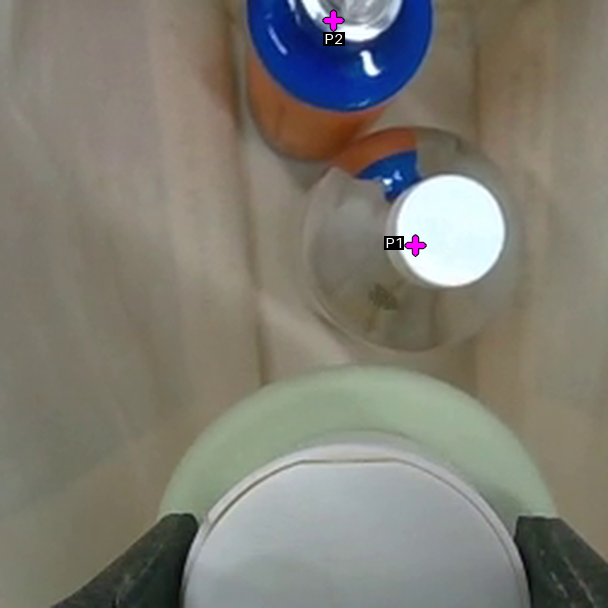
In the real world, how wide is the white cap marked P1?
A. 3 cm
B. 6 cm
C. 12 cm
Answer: A. 3 cm
